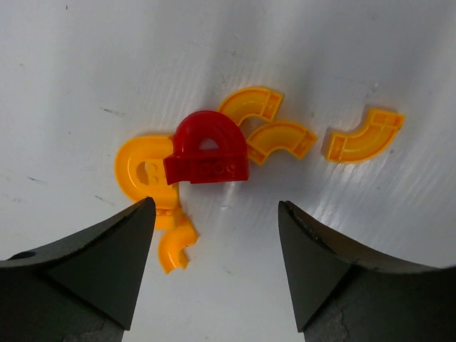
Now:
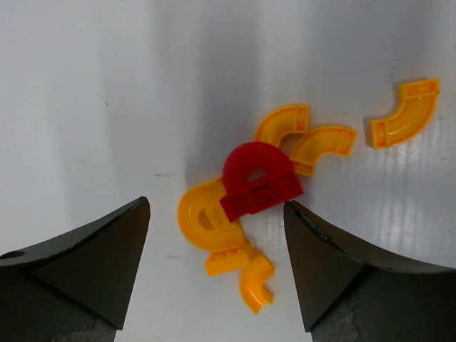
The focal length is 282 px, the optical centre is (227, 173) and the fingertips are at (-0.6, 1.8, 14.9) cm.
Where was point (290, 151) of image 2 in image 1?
[249, 134]
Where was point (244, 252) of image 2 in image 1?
[173, 215]
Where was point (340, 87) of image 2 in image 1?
[319, 88]
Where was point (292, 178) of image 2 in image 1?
[242, 162]
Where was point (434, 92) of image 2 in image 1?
[397, 127]
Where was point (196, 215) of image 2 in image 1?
[135, 165]
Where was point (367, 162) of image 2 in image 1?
[315, 169]
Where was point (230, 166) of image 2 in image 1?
[185, 128]
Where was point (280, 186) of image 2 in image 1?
[228, 166]
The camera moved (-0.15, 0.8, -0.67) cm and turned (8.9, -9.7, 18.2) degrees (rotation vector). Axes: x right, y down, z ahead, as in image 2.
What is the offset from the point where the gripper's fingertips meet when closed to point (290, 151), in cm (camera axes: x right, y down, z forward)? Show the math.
Same point in image 1: (249, 134)
Lens distortion: small
Without the rotation = (249, 134) rotated by (-8.9, 9.7, -18.2) degrees = (290, 164)
Disparity in y = 164 - 151 = 13 px
Pixels from centre = 164 - 173 = -9 px
Depth = (focal length · move down - pixels from centre · move ahead) / disparity = (282 · 0.8 - (-9) · (-0.67)) / 13 = (225.6 - 6.03) / 13 = 219.57 / 13 = 16.9 cm
Right of the camera = (x - centre x) · depth / focal length = (290 - 227) · 16.9 / 282 = 3.8 cm
Down from the camera = (y - centre y) · depth / focal length = (151 - 173) · 16.9 / 282 = -1.3 cm
Offset = (right, down, depth) - fingertips = (3.8, -1.3, 16.9) - (-0.6, 1.8, 14.9) = (4.4, -3.1, 2.0) cm
Between the fingers? no
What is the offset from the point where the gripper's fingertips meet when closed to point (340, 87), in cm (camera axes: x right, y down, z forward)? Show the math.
Same point in image 1: (319, 88)
Lens distortion: small, but the shift is too small to rely on once the turn is undone
Depth by eye ≈ 15.6 cm
Right of the camera ≈ 6.4 cm
Down from the camera ≈ -4.8 cm
Offset = (right, down, depth) - fingertips = (6.4, -4.8, 15.6) - (-0.6, 1.8, 14.9) = (7.0, -6.6, 0.7) cm
Between the fingers? no
